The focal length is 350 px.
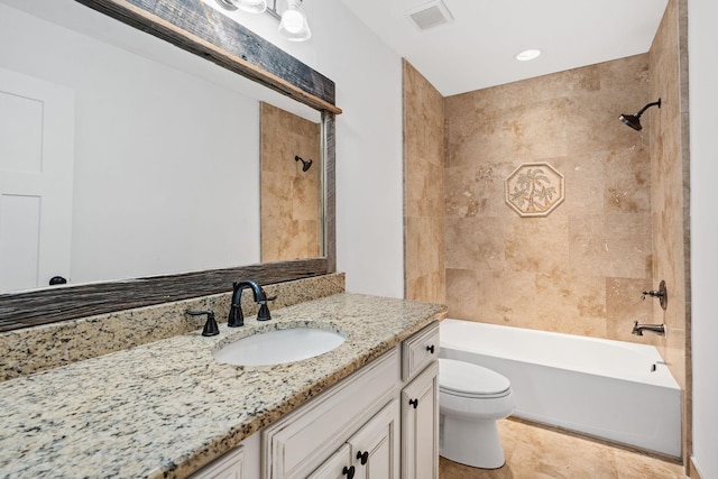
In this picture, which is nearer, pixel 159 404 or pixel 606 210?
pixel 159 404

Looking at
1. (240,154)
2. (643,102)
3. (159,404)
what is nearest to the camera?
(159,404)

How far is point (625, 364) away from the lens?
7.58 feet

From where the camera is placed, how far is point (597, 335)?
260cm

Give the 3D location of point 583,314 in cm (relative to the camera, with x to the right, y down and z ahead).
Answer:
(173, 58, 266)

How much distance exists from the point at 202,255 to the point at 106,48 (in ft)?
2.09

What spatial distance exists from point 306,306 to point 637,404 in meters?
1.92

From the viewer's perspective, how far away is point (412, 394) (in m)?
1.19

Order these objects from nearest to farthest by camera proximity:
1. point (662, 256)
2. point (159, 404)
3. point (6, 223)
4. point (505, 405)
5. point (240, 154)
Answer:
1. point (159, 404)
2. point (6, 223)
3. point (240, 154)
4. point (505, 405)
5. point (662, 256)

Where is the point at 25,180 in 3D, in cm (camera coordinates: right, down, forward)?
(-77, -14, 80)

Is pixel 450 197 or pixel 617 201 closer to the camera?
pixel 617 201

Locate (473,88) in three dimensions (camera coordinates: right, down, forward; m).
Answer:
(1.00, -1.32, 3.02)

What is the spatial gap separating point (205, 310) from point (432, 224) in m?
2.18

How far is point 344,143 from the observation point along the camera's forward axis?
1854mm

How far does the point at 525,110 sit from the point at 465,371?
7.08ft

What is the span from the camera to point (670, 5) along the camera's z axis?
1.84 metres

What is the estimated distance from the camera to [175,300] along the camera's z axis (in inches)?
42.1

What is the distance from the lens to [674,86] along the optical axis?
179cm

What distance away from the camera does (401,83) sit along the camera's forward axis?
2.46 meters

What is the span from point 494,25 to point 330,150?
1.32 m

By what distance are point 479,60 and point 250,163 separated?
6.61 ft

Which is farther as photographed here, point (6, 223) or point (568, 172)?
point (568, 172)

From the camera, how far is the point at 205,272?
117cm
